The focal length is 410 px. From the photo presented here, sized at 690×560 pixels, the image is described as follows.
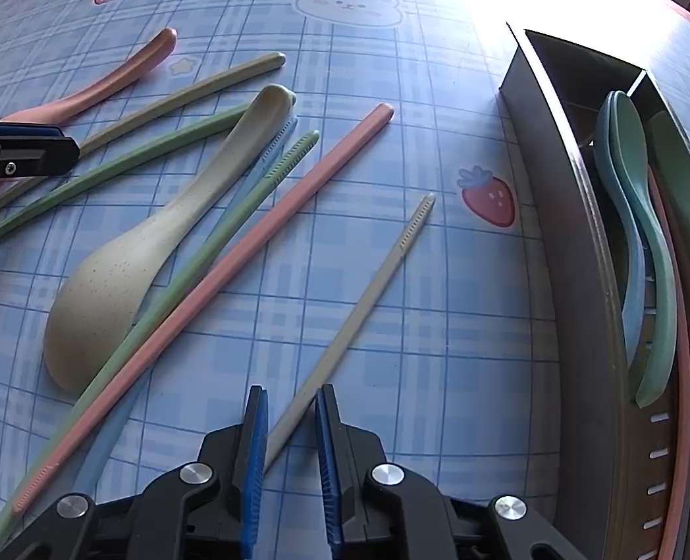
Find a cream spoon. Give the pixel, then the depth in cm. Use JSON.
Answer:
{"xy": [159, 231], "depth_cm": 13.7}

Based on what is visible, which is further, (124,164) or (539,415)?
(124,164)

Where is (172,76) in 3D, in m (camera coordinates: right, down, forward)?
(-0.087, -0.109, 0.179)

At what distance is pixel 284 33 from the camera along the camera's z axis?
0.634 feet

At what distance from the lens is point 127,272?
0.125m

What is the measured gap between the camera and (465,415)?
0.427ft

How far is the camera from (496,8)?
0.724 feet

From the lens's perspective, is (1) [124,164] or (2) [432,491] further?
(1) [124,164]

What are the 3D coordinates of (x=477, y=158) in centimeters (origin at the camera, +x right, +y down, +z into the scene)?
(6.0, -5.3, 16.8)

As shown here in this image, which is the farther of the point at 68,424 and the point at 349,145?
the point at 349,145

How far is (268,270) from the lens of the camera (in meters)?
0.144

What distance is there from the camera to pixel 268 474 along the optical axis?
0.391 ft

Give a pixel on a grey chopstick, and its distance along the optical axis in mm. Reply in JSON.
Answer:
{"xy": [371, 289], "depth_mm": 144}

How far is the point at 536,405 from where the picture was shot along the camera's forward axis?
0.133 meters

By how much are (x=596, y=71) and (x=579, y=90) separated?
1.7cm

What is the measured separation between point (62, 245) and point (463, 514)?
0.174 m

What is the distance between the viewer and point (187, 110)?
0.558 feet

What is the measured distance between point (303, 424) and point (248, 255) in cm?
6.2

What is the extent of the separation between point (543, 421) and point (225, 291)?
0.127m

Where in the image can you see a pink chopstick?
[684, 382]

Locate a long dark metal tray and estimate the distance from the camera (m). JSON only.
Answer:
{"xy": [555, 199], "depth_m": 0.141}
